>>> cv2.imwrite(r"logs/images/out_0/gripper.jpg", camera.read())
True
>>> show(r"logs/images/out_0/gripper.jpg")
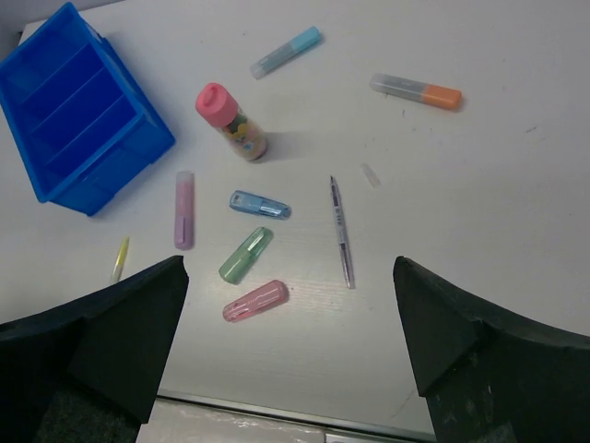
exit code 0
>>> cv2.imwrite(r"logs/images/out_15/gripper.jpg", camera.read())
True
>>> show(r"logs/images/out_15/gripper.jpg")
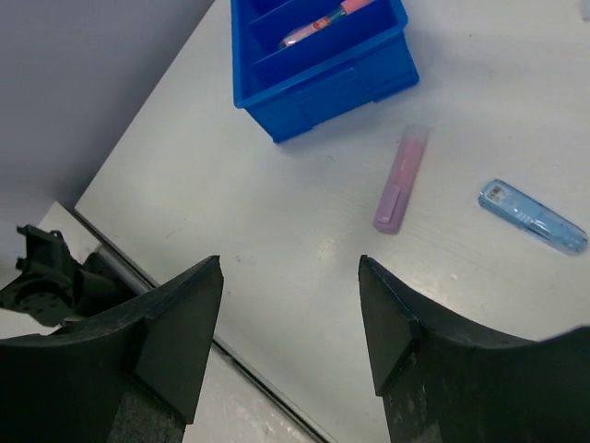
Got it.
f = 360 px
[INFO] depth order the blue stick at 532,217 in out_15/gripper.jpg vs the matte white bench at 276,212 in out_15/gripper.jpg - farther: the matte white bench
